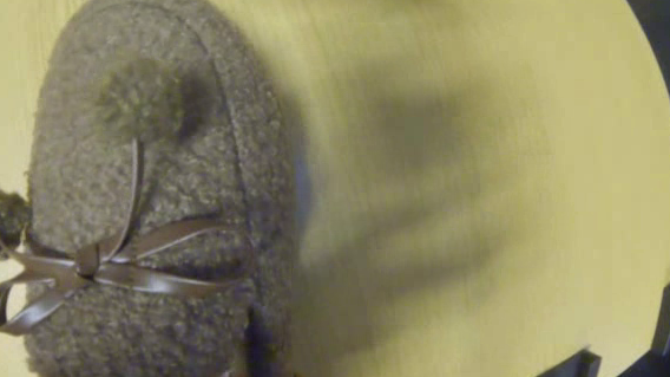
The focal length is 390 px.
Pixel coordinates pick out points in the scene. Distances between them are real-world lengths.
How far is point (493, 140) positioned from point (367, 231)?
0.083 metres

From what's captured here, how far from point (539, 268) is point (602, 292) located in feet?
0.253

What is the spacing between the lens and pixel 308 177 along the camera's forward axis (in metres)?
0.162

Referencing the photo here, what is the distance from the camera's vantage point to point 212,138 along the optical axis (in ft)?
0.318

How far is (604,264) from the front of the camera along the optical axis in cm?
20.8

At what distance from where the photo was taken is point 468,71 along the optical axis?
17.9 cm

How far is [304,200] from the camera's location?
0.529 feet

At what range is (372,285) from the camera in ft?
0.548

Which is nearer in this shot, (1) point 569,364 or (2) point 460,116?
(2) point 460,116

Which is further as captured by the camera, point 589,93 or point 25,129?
point 589,93

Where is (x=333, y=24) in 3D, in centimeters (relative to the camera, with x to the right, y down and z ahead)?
(0.2, -8.7, 16.5)

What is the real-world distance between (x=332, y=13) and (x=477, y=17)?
8.1 cm

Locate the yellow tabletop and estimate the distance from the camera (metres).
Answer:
(485, 149), 0.180 metres

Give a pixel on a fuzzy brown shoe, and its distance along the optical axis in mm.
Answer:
[155, 184], 87 mm

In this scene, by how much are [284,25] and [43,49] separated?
0.378 feet

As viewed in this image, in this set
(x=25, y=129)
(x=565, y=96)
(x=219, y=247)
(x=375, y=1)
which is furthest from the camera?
(x=565, y=96)

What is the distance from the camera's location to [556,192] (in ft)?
0.631

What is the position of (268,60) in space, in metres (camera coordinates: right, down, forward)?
(-0.027, -0.064, 0.159)

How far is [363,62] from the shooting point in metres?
0.167
